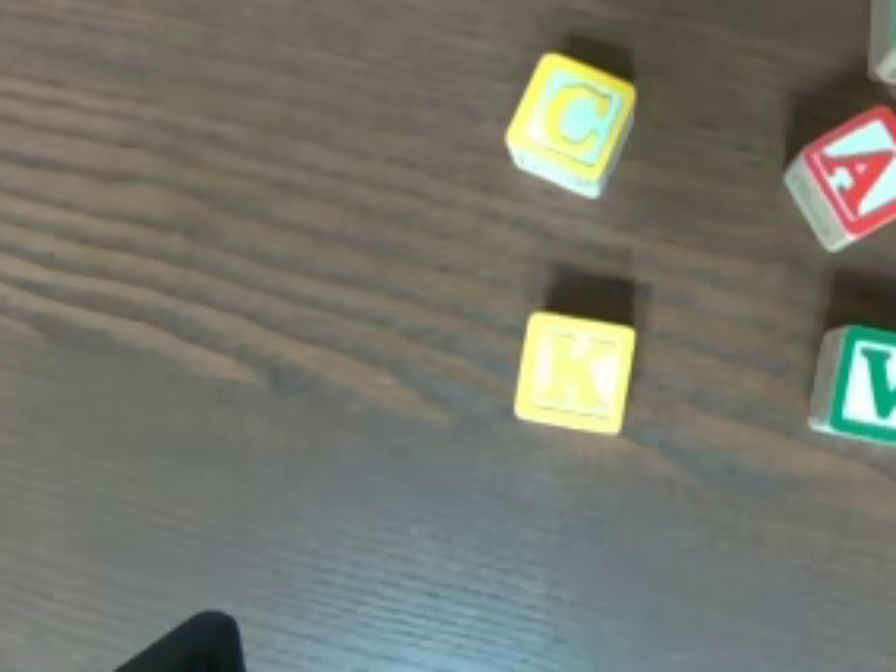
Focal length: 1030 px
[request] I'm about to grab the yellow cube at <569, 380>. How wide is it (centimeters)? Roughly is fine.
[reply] 3
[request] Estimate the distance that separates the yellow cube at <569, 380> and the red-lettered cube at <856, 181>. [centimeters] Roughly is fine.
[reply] 10
